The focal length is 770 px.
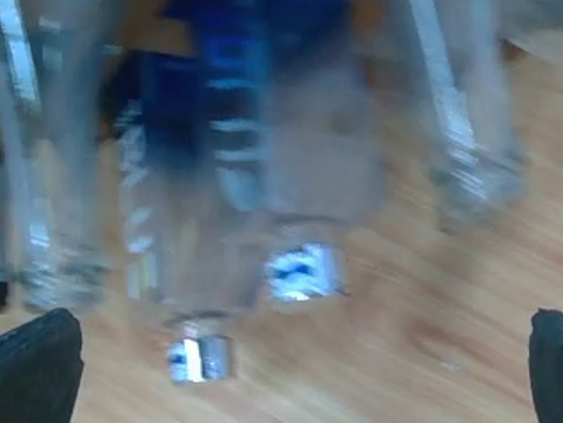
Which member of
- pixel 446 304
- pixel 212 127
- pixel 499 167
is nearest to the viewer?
pixel 499 167

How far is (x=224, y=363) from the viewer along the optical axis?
0.401 metres

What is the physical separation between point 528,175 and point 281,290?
0.217 metres

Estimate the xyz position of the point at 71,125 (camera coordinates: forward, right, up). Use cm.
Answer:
(28.7, -7.6, 3.2)

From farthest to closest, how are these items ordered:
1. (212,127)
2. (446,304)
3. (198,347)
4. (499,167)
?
(446,304), (198,347), (212,127), (499,167)

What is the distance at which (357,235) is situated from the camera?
0.481 meters

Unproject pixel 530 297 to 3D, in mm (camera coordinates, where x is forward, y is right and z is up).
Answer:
(444, 148, -51)

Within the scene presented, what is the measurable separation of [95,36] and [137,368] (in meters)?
0.257

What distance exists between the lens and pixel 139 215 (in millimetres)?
416

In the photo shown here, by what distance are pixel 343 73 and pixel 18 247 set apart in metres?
0.160

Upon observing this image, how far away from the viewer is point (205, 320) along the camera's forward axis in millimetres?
403

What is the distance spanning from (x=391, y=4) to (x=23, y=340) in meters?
0.191

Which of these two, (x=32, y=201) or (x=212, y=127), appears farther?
(x=212, y=127)

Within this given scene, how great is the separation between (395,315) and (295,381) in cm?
7.3

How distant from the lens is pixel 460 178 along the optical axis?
0.831ft

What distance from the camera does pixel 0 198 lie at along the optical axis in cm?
36.8

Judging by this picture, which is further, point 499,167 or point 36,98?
point 36,98

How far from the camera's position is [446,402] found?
440 mm

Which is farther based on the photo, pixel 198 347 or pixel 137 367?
pixel 137 367

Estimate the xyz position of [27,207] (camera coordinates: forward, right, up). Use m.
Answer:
(0.276, -0.089, 0.001)

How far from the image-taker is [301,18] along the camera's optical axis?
0.349m

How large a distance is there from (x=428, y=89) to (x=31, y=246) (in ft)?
0.488

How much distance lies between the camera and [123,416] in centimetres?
48.6
